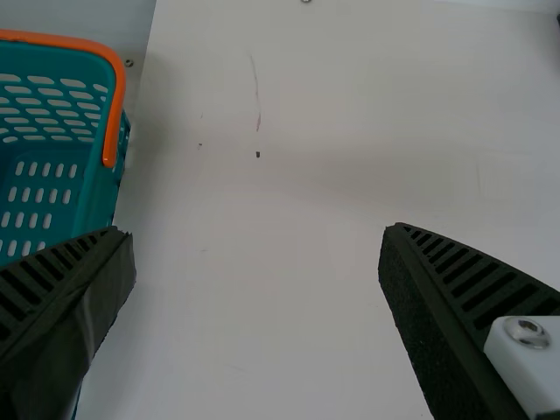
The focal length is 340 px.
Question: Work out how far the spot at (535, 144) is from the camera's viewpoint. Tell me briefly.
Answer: 368 millimeters from the camera.

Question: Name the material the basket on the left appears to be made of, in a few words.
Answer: Moulded plastic

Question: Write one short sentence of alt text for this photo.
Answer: A robot gripper's black ridged fingers hover over a bare white surface beside a teal basket with an orange handle.

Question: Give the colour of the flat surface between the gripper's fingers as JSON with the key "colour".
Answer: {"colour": "white"}

